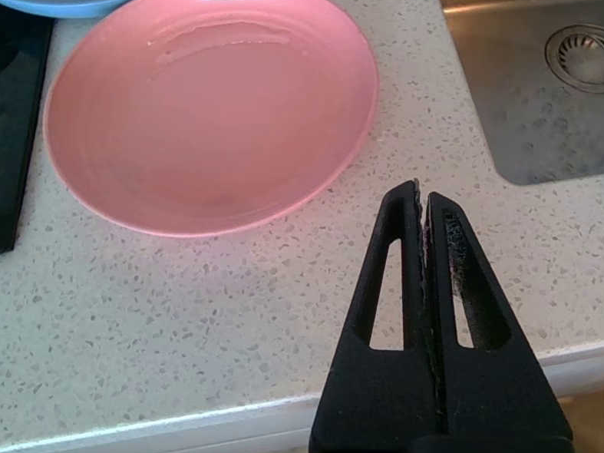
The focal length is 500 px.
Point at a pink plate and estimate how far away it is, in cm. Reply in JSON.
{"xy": [210, 104], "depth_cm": 34.0}
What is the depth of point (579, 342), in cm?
25.6
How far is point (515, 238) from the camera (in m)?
0.282
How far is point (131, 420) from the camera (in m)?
0.247
